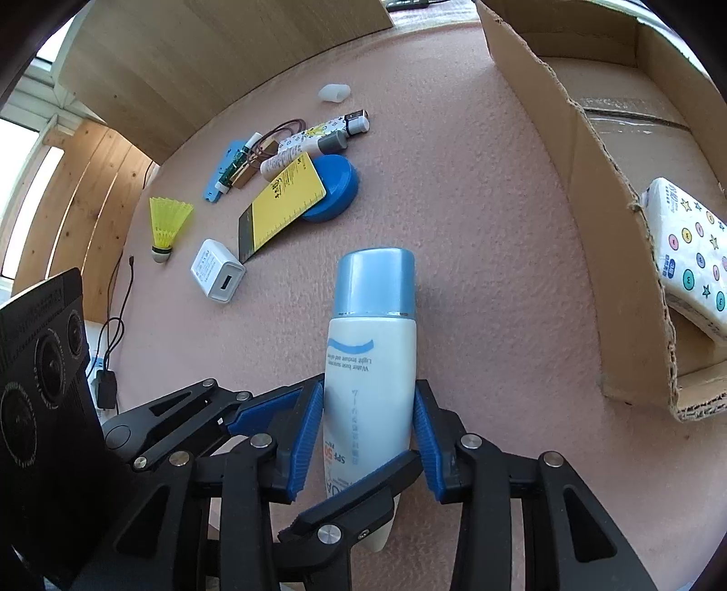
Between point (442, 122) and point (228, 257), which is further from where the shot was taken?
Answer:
point (228, 257)
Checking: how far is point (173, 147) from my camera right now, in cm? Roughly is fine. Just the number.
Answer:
40
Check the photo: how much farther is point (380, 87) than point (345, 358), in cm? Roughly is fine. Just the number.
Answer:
7
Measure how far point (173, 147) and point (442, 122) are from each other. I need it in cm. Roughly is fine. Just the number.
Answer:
55
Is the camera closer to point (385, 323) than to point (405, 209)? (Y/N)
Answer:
Y
